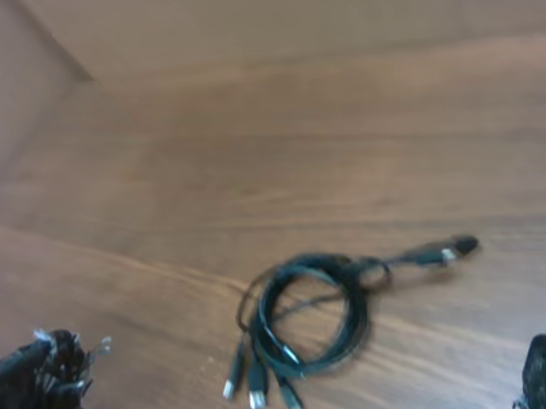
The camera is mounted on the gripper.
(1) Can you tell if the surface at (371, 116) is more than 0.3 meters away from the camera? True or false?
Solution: true
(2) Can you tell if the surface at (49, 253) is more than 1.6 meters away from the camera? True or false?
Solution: false
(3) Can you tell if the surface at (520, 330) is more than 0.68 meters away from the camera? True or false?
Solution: false
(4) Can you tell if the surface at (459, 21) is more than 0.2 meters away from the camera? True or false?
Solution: true
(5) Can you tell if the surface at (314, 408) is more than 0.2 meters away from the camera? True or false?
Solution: true
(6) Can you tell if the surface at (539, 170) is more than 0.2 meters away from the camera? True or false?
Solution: true
